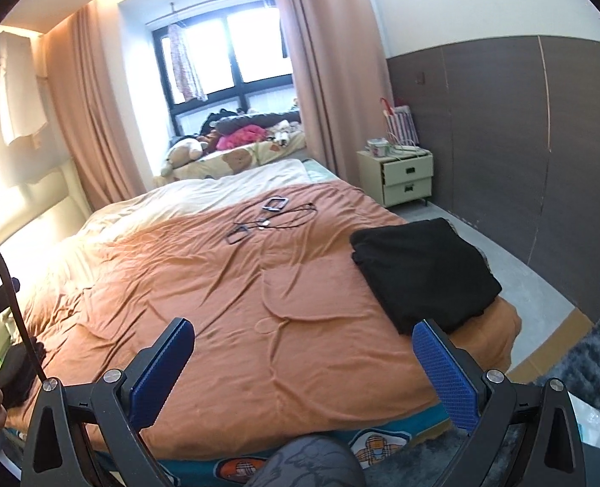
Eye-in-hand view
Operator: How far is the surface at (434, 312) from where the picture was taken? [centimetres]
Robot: 35.7 centimetres
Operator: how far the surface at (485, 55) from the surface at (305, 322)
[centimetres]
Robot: 130.7 centimetres
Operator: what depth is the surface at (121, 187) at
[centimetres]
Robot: 157.4 centimetres
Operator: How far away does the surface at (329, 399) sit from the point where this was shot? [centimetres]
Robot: 32.1 centimetres
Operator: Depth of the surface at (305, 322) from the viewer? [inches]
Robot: 17.7 inches
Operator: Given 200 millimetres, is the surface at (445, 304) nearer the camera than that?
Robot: No
